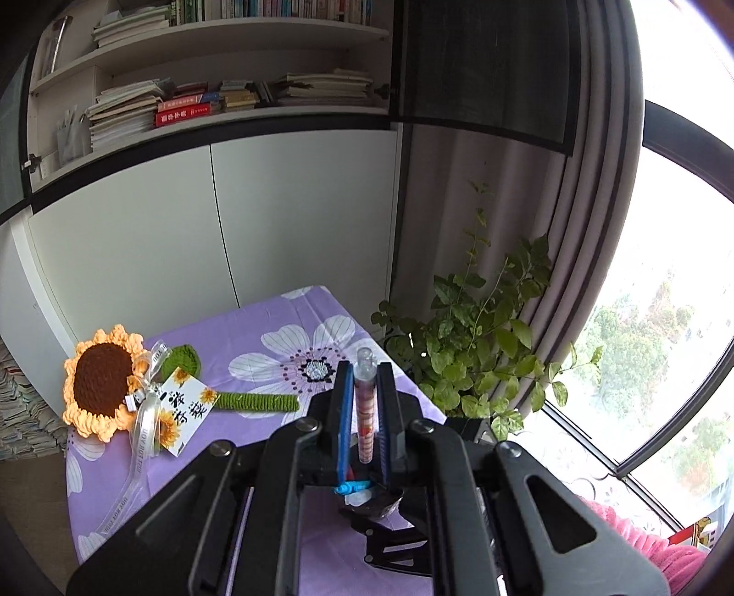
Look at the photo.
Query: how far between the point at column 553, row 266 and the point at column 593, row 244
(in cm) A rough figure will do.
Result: 13 centimetres
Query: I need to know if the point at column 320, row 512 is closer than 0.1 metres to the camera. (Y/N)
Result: N
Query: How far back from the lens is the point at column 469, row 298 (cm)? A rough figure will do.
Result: 62 centimetres
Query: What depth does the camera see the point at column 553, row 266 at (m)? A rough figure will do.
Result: 0.57 metres
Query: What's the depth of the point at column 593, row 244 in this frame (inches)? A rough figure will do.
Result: 18 inches
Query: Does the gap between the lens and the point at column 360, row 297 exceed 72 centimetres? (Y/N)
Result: Y
